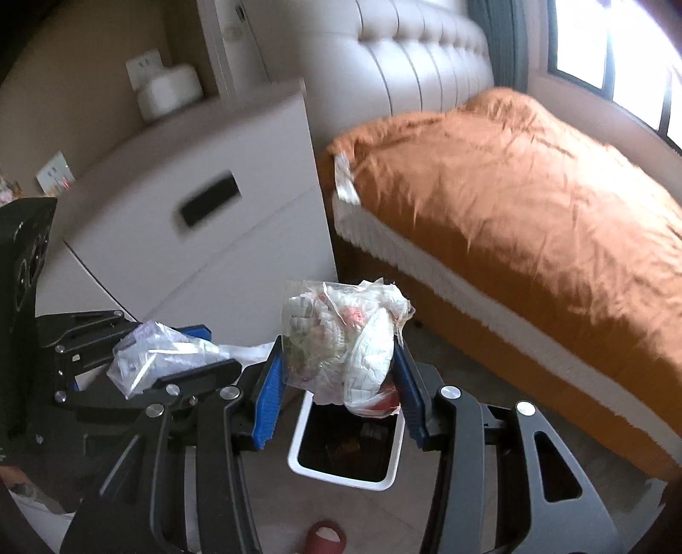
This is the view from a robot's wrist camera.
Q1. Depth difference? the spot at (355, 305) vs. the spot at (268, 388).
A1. 1.0 inches more distance.

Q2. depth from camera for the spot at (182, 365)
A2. The camera is 4.5 inches from the spot at (182, 365).

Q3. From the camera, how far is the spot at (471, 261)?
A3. 17.7 inches, roughly.

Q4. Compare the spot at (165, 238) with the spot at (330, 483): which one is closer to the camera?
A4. The spot at (165, 238) is closest.

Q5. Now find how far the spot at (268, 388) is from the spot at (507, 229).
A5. Roughly 20.4 inches in a straight line.

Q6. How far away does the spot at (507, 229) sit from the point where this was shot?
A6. I'd estimate 17.1 inches.

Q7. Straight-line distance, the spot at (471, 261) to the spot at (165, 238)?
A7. roughly 19.3 inches

